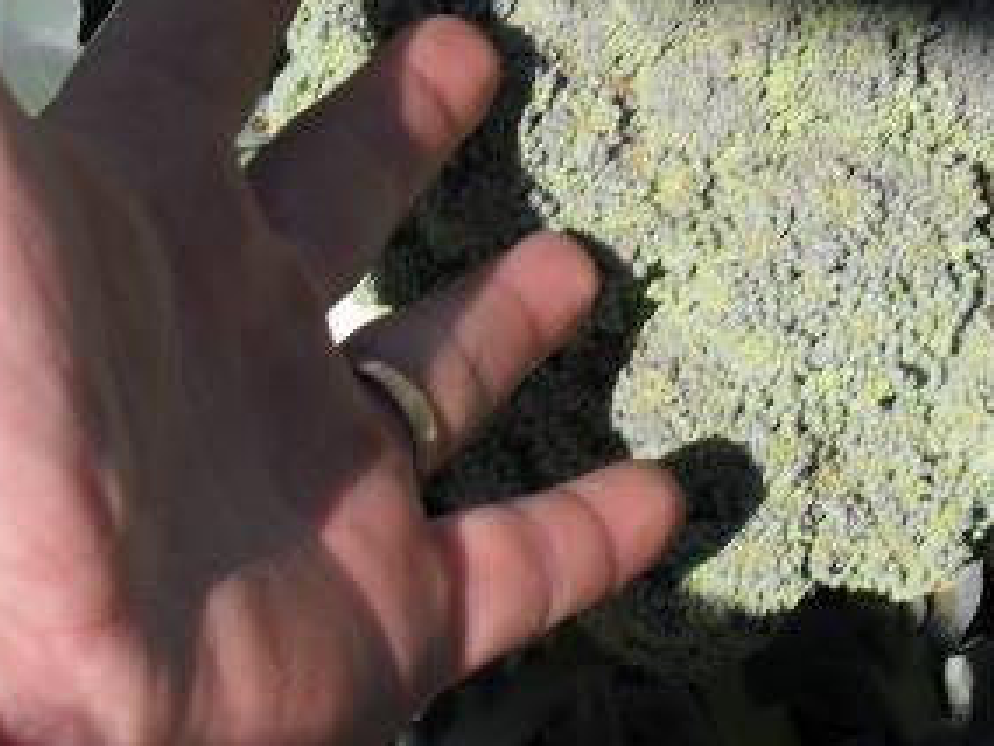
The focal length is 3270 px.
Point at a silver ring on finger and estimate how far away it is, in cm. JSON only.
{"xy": [407, 411], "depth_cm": 55.7}
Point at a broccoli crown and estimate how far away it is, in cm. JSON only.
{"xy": [834, 54], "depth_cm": 55.8}
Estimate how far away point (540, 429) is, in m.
0.589
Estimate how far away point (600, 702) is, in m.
0.632
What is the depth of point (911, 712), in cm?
59.9
